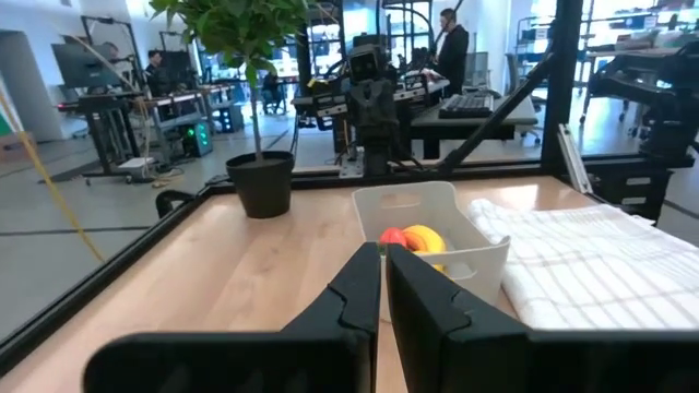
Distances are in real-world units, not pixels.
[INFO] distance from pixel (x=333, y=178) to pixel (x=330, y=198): 0.07 m.
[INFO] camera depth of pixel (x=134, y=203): 3.15 m.
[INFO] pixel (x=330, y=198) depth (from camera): 0.70 m.
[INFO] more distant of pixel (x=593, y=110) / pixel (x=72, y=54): Pixel (x=593, y=110).
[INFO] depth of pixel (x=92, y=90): 3.65 m.
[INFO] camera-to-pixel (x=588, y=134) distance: 3.67 m.
